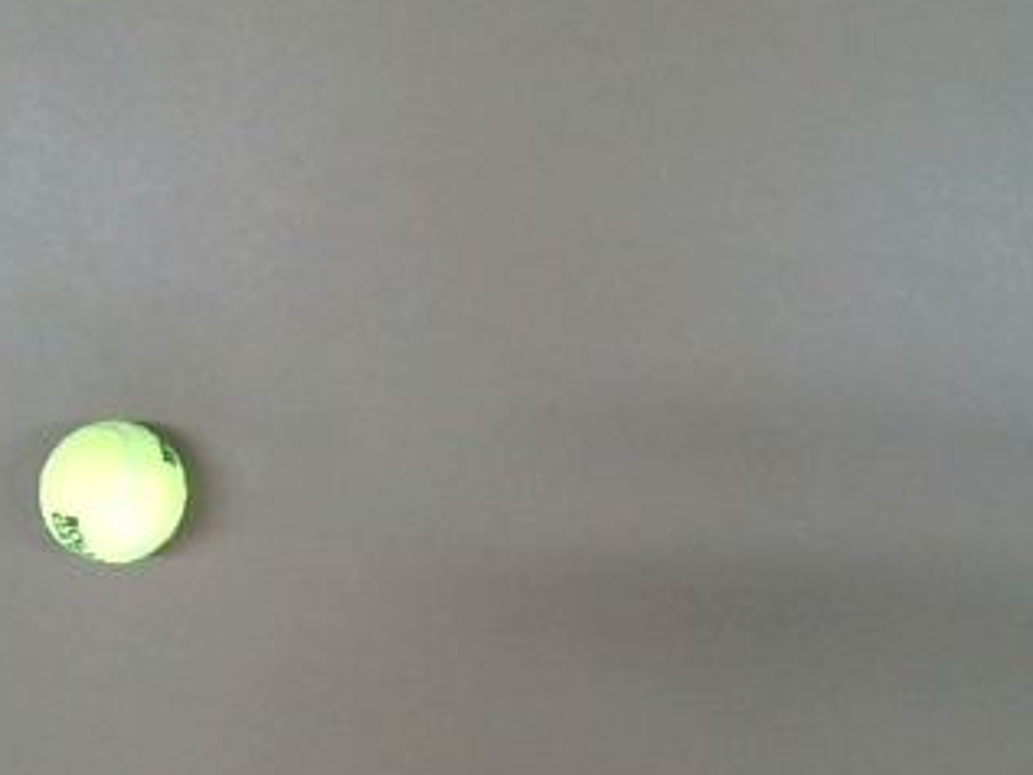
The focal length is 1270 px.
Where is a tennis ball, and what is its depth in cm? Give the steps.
Location: (112, 492)
Edge pixels: (40, 492), (184, 492)
Span in the image = 184 − 40 = 144 px
Actual span ≈ 6.6 cm
Depth = focal length × actual span / span in the image = 1270 × 6.6 / 144 = 58.2 cm
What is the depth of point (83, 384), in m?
0.635
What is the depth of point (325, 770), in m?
0.655
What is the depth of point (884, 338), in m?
0.635
